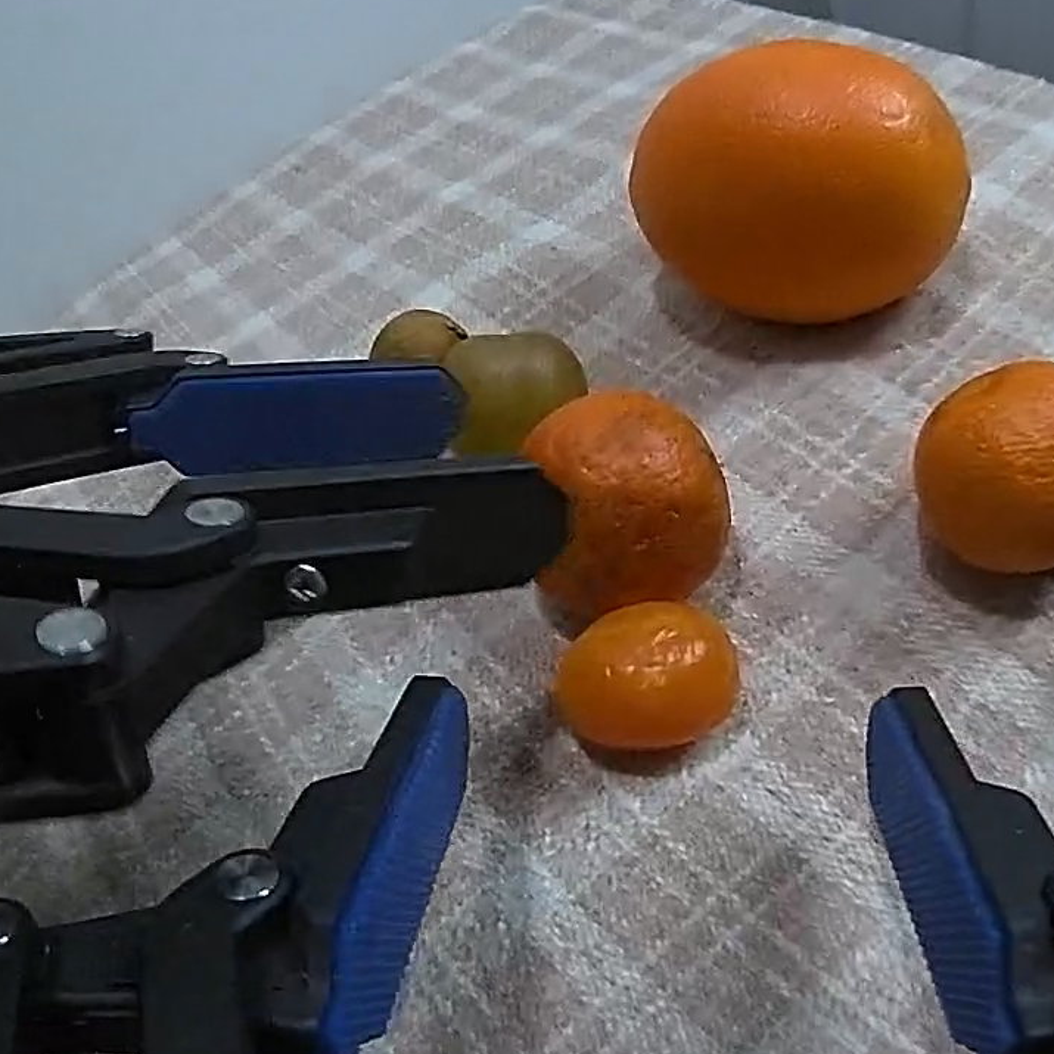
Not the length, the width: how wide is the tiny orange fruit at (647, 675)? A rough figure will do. roughly 3 cm
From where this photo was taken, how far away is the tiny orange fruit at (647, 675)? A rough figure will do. 13 cm.
